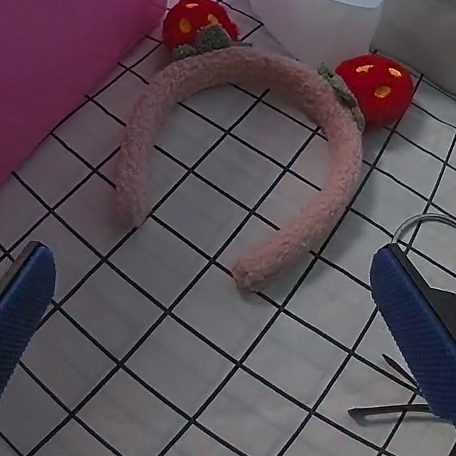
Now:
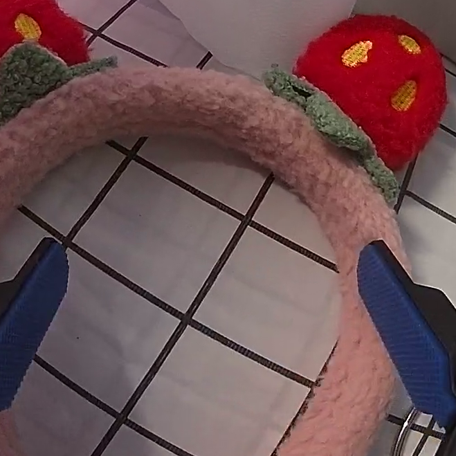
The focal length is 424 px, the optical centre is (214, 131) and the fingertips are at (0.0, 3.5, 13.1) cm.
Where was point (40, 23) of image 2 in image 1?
[219, 19]
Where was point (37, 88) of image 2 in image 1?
[216, 45]
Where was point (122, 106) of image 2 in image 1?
[251, 64]
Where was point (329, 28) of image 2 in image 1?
[354, 56]
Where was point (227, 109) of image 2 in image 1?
[296, 76]
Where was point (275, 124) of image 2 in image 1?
[315, 85]
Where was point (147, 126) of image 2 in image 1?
[257, 77]
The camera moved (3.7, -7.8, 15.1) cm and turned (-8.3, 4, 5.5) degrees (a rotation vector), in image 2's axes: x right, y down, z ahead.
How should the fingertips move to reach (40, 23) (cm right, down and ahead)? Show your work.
Match in image 1: (219, 19)
Lens distortion: too large to triangulate
Estimated depth ≈ 14.1 cm
Right of the camera ≈ -6.3 cm
Down from the camera ≈ -3.9 cm
Offset = (right, down, depth) − fingertips = (-6.3, -3.9, 14.1) − (0.0, 3.5, 13.1) = (-6.3, -7.4, 1.0) cm
Between the fingers? no
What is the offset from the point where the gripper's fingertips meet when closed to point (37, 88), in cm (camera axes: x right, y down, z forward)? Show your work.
Match in image 1: (216, 45)
Lens distortion: too large to triangulate
Estimated depth ≈ 13.6 cm
Right of the camera ≈ -6.0 cm
Down from the camera ≈ -1.5 cm
Offset = (right, down, depth) − fingertips = (-6.0, -1.5, 13.6) − (0.0, 3.5, 13.1) = (-6.0, -5.0, 0.5) cm
Between the fingers? no
